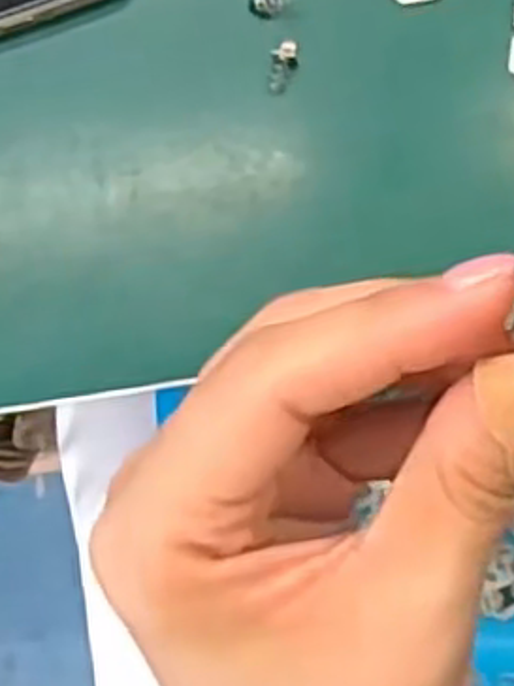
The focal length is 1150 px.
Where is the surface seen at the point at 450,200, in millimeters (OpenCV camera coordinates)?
(53, -39, 318)

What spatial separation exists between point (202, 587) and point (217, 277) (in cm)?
13.6

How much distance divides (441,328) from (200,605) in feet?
0.203

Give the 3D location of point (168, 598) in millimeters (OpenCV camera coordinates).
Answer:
(-15, 42, 198)

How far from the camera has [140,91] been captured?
1.058ft

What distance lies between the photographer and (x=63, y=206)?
322 millimetres

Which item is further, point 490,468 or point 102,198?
point 102,198

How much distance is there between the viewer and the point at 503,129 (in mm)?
316

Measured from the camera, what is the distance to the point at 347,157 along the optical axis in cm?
31.9

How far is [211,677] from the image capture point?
206 millimetres

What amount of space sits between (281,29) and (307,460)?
0.142m

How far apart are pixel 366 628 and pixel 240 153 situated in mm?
160

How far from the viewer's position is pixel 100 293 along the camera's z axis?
12.63 inches

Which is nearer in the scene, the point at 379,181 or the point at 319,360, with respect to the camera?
the point at 319,360

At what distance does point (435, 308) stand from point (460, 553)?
41 millimetres

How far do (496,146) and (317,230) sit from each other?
0.054 meters

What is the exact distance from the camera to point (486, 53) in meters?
0.315

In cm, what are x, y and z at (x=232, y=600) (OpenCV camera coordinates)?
(-0.4, 4.2, 19.9)

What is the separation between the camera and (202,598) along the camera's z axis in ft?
0.650

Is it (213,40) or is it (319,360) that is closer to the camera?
(319,360)

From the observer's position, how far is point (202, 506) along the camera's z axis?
7.56 inches
